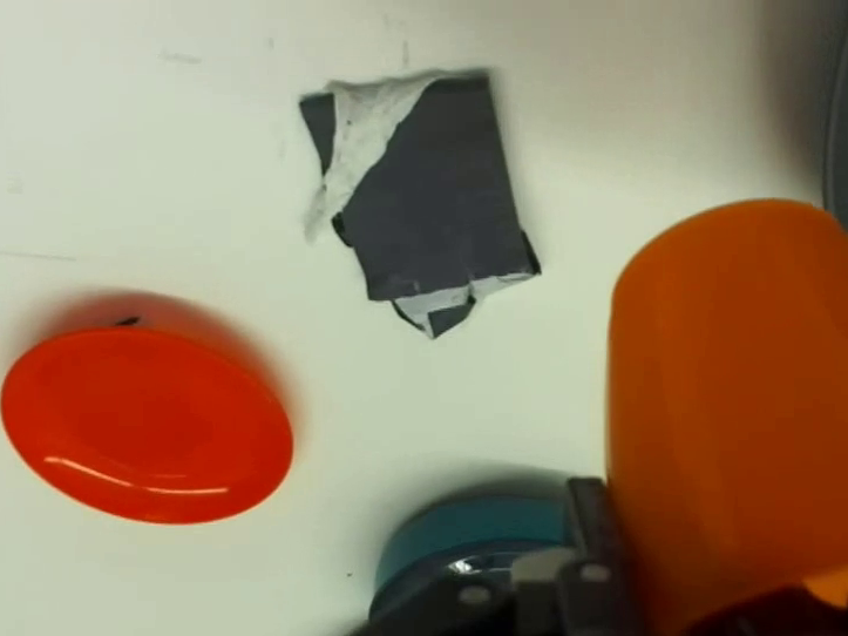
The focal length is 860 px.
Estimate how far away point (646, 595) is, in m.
0.130
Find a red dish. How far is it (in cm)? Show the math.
Position in the image: (144, 430)
Edge pixels: (0, 394), (293, 454)
Size in pixels = √((293 − 0)² + (454 − 394)²) = 299 px
Actual size ≈ 9.5 cm
Depth = focal length × actual size / size in pixels = 860 × 9.5 / 299 = 27.3 cm
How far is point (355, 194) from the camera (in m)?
0.239
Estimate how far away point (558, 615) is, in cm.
12.3
